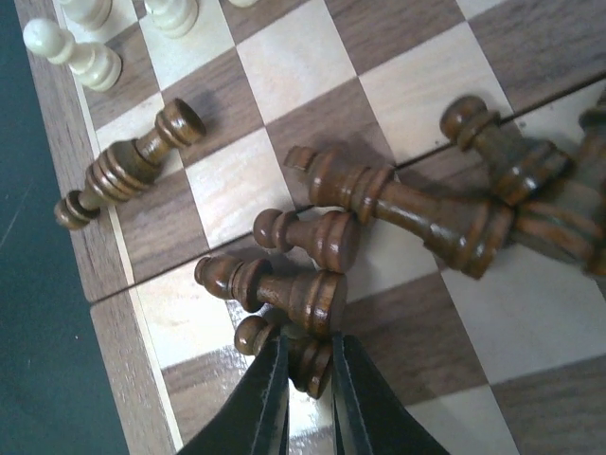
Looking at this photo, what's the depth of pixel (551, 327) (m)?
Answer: 0.087 meters
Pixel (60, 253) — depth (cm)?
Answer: 17.0 centimeters
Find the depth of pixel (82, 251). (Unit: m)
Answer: 0.133 meters
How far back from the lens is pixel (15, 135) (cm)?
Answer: 18.4 centimeters
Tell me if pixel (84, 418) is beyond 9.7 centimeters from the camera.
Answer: yep
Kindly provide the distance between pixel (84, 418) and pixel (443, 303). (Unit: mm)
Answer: 160 millimeters
